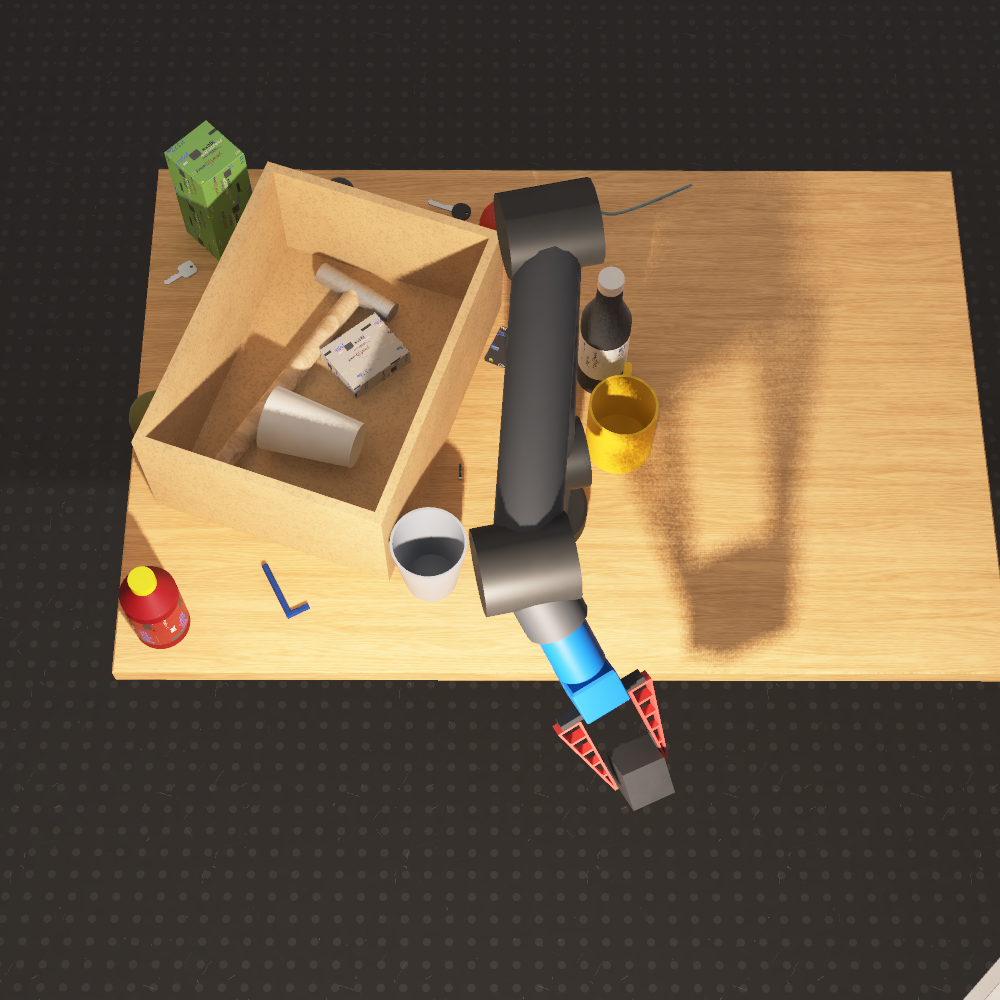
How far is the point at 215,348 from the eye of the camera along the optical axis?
215.8 cm

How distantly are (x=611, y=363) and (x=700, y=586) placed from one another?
287 millimetres

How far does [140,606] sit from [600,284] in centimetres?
62.9

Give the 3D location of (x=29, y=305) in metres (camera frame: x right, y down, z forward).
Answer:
(-0.820, -0.339, 3.124)

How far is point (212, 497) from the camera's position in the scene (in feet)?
6.821

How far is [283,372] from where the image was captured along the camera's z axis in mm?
2210

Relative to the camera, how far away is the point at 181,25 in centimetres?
337.2

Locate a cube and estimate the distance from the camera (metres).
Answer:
(640, 772), 1.711 metres

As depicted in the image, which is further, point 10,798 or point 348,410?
point 10,798

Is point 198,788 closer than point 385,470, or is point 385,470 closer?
point 385,470

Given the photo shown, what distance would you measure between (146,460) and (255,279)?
30.7 cm

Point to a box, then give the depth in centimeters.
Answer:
(365, 355), 221.5 centimeters

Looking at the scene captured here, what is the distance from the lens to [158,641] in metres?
2.066

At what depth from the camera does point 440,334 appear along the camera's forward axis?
2259mm

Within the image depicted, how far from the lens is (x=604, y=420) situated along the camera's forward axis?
220.9 cm

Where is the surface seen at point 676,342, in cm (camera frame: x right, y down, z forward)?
(22.2, -19.8, 225.9)

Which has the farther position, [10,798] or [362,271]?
[10,798]

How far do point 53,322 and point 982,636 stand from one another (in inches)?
68.58

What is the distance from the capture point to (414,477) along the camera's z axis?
2075 mm
